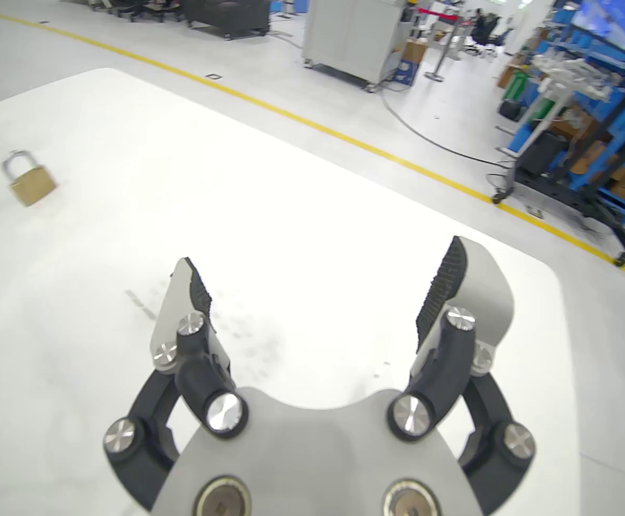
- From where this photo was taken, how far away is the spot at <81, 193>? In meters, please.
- about 0.310 m
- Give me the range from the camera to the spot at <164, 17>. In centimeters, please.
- about 302.5 cm
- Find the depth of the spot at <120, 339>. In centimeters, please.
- about 22.0 cm
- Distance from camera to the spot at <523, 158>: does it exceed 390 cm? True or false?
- false
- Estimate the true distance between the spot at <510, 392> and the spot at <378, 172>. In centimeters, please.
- about 157.0 cm
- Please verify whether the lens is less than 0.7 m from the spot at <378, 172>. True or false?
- false
